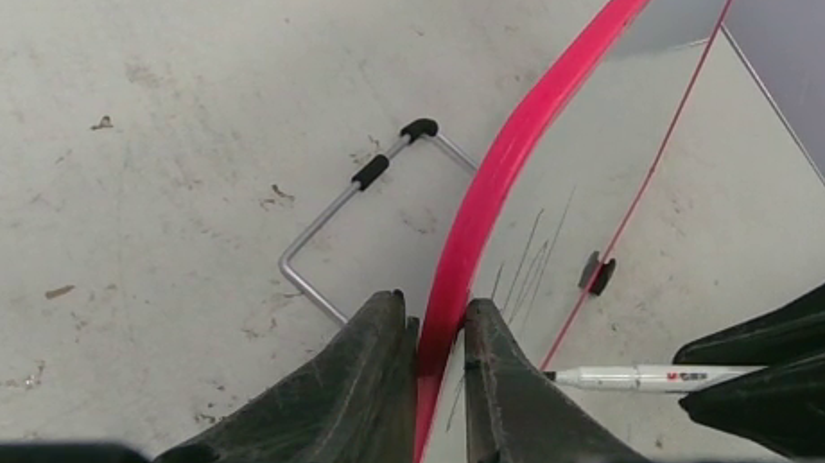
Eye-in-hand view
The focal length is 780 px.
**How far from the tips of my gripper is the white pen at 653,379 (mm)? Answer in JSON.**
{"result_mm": 152}

